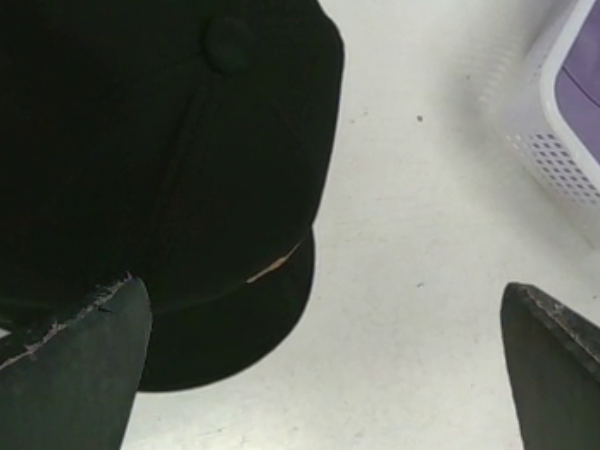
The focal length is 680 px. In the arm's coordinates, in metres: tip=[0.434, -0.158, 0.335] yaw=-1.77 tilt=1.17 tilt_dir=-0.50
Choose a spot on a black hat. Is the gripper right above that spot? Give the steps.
Black hat: at (75, 50)
Going straight down, the gripper lands at: (169, 315)
Error right in the picture: about -0.046 m
Error up in the picture: about 0.067 m
Picture right, in the arm's axes = (cos(yaw), sin(yaw)) = (cos(-1.77), sin(-1.77)) = (-0.198, -0.980)
Picture up, in the arm's axes = (-sin(yaw), cos(yaw)) = (0.980, -0.198)
Move = error right * picture right + error up * picture up = -0.046 * (-0.198, -0.980) + 0.067 * (0.980, -0.198) = (0.075, 0.032) m
New position = tip + move = (0.434, -0.158) + (0.075, 0.032) = (0.509, -0.126) m
Distance to move = sqrt(0.075^2 + 0.032^2) = 0.082 m
Lined up (within 0.02 m)? 0.082 >= 0.02, so no
